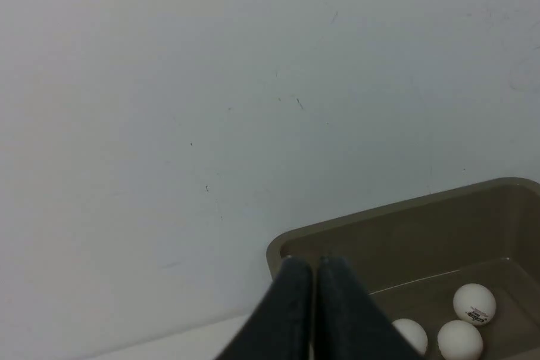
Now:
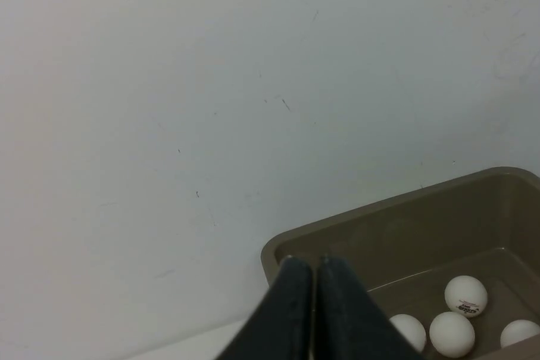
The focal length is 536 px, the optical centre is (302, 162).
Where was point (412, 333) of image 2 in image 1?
[415, 337]
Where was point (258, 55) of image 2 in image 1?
[274, 53]
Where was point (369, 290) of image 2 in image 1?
[371, 293]
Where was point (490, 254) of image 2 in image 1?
[495, 263]
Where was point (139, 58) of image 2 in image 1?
[156, 49]
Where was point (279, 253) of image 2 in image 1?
[284, 251]
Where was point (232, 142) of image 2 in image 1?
[243, 138]
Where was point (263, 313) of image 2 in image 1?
on the gripper
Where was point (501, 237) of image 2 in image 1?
[507, 247]
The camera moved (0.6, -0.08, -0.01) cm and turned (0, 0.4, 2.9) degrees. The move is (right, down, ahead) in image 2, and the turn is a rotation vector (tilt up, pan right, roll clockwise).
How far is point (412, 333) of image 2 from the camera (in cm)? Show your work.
Match in image 1: (415, 337)
Lens distortion: small
Without the rotation = (415, 337) rotated by (0, -0.4, -2.9) degrees = (420, 331)
Disparity in x = 420 - 412 = 8 px, too small to triangulate
Depth ≈ 48.2 cm
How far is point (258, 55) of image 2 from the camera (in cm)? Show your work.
Match in image 1: (274, 53)
Lens distortion: small
Without the rotation = (274, 53) rotated by (0, -0.4, -2.9) degrees = (265, 55)
Disparity in x = 265 - 258 = 7 px, too small to triangulate
Depth ≈ 47.0 cm
